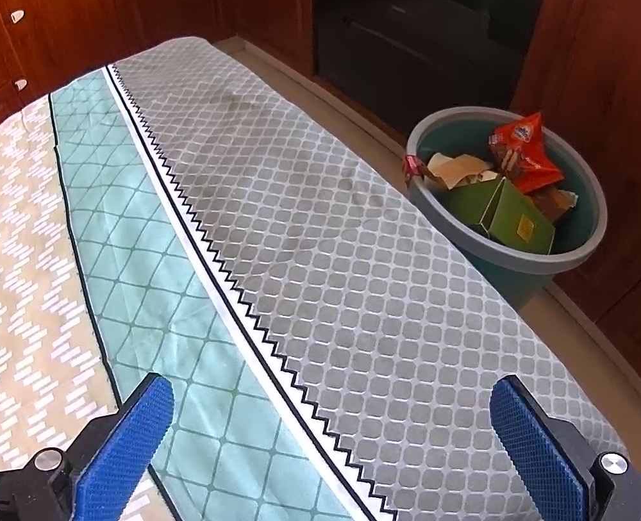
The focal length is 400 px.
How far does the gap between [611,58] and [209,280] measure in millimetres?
576

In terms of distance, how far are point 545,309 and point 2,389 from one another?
0.868 meters

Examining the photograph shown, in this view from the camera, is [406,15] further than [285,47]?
No

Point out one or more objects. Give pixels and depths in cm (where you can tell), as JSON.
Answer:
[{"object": "patterned tablecloth", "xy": [275, 271], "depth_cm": 23.8}, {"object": "bin", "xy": [584, 246]}]

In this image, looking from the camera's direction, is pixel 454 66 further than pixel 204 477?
Yes

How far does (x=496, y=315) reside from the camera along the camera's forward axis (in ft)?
0.724

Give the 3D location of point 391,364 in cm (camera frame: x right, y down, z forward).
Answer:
(3.9, 5.7, 20.8)

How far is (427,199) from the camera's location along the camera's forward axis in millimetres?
348

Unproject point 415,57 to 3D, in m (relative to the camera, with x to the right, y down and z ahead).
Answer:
(0.193, -0.421, 0.724)

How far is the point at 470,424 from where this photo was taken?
0.612 ft

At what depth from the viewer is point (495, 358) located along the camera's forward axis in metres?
0.206

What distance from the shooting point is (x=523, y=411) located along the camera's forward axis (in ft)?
0.284

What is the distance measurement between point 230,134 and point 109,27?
1.138 m

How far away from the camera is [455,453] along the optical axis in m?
0.179

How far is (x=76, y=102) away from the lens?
370mm

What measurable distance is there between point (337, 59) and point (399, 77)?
24.0 centimetres

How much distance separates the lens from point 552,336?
0.690 m
